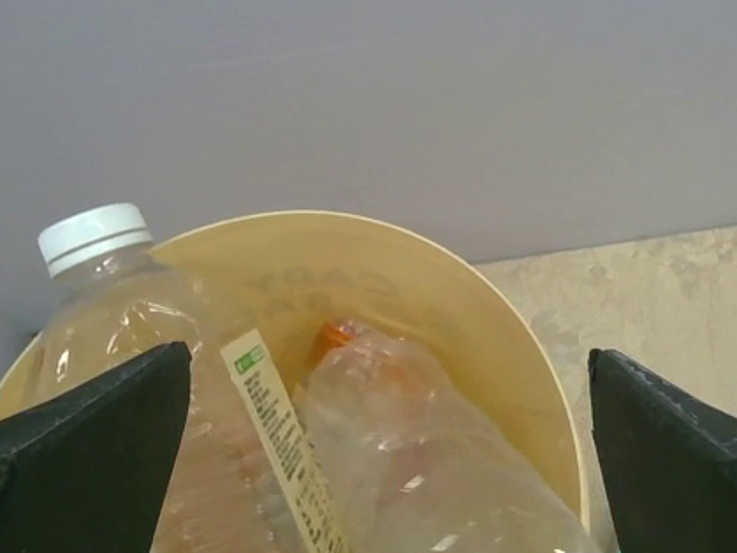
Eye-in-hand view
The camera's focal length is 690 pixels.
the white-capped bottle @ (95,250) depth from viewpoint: 27 cm
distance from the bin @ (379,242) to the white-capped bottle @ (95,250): 12 cm
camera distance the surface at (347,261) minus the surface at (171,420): 19 cm
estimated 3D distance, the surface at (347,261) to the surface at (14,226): 27 cm
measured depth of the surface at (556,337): 53 cm
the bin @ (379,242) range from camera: 31 cm
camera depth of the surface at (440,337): 34 cm
